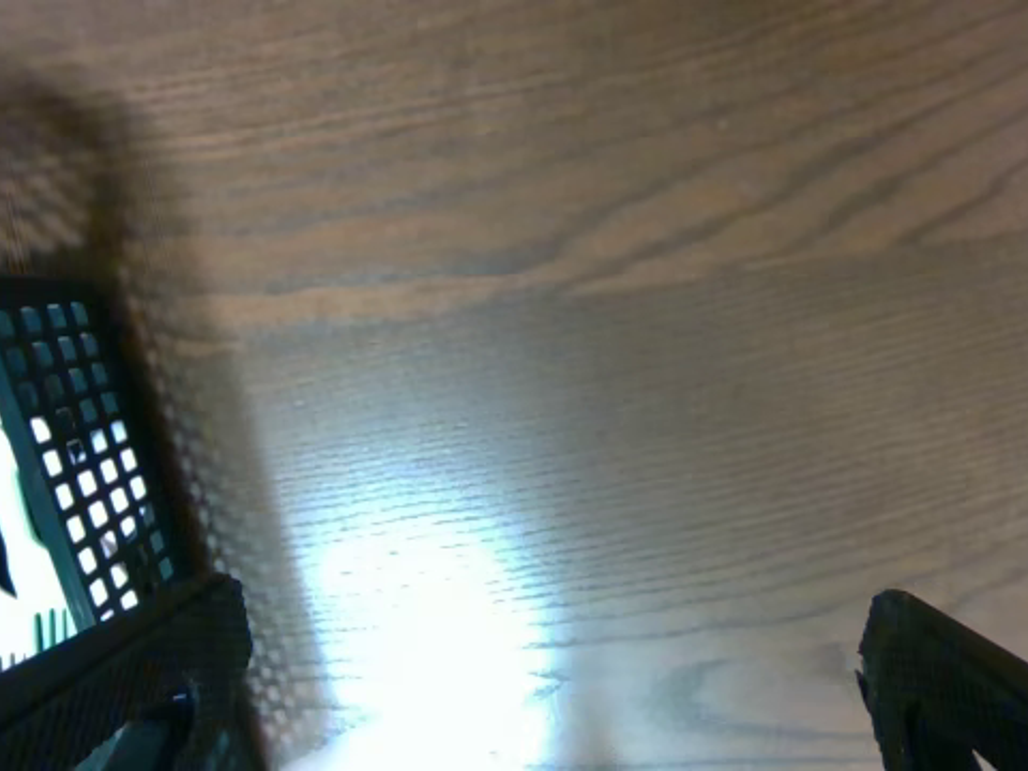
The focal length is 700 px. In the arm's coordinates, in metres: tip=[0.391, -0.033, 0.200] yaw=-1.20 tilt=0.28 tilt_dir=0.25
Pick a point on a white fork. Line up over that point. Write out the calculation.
White fork: pixel (1, 620)
Where the gripper would land: (534, 392)
Gap right in the image: about -0.237 m
Gap up in the image: about -0.103 m
Image right, in the arm's axes = (cos(yaw), sin(yaw)) = (cos(-1.20), sin(-1.20)) = (0.362, -0.932)
Image up, in the arm's axes = (-sin(yaw), cos(yaw)) = (0.932, 0.362)
Move = gap right * image right + gap up * image up = -0.237 * (0.362, -0.932) + (-0.103) * (0.932, 0.362) = (-0.182, 0.184) m
New position = tip + move = (0.391, -0.033) + (-0.182, 0.184) = (0.209, 0.151) m
Distance to move = sqrt((-0.182)^2 + 0.184^2) = 0.259 m
Lined up already (within 0.02 m)? 0.259 >= 0.02, so no
